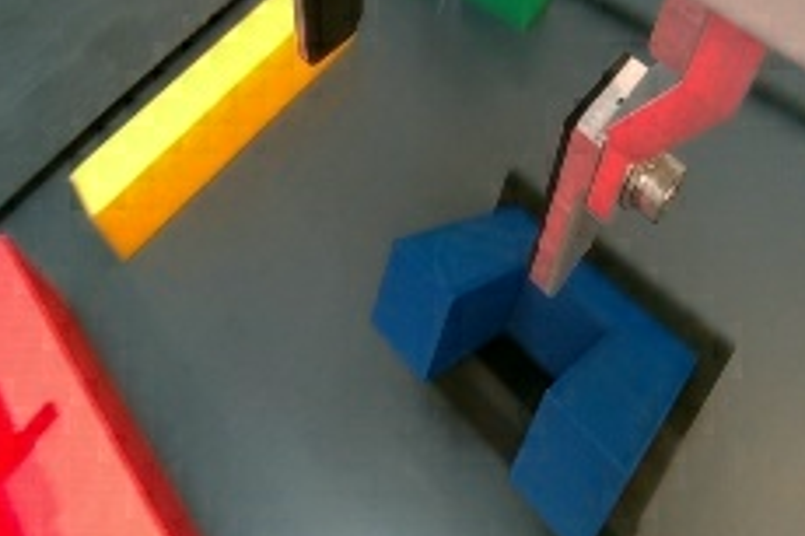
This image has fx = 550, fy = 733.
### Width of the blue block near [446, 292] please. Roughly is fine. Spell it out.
Two inches.

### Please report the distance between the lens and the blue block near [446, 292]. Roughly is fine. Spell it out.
Eight inches.

